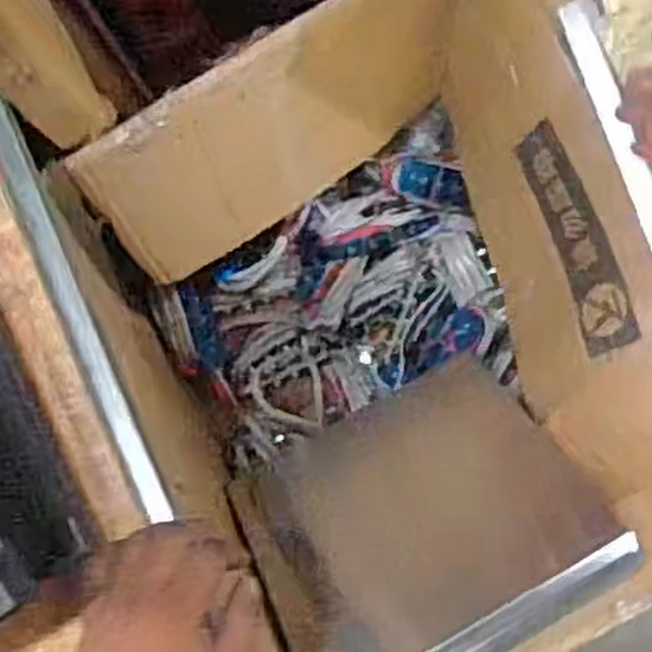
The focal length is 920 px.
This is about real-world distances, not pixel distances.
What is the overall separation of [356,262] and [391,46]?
0.270m

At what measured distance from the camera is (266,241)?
3.554 ft

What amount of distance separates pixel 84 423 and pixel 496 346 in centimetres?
55.4

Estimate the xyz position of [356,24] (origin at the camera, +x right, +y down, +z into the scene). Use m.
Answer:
(0.029, -0.275, 0.873)

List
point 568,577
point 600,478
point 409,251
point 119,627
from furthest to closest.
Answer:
point 409,251
point 600,478
point 568,577
point 119,627

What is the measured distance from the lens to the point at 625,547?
0.753 meters

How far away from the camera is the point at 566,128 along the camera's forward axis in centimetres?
86.9

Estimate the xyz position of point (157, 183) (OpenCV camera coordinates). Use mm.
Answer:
(-150, -126, 858)

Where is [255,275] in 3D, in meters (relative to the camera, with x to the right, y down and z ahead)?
(-0.079, -0.056, 1.075)

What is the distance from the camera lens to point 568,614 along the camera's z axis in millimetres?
759

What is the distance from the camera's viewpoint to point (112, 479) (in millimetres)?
578

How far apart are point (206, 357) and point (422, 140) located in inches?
14.29

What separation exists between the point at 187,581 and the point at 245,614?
50mm

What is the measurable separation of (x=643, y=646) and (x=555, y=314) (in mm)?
777

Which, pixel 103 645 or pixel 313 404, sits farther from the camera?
pixel 313 404

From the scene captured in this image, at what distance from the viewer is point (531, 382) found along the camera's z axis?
950mm

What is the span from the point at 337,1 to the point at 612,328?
38.9cm

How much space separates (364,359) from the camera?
1124 mm

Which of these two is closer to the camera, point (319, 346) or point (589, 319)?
point (589, 319)

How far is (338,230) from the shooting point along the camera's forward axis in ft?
3.509

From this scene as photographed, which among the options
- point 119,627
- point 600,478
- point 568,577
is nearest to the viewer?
point 119,627

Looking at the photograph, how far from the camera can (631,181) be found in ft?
2.066

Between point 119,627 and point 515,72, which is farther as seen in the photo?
point 515,72
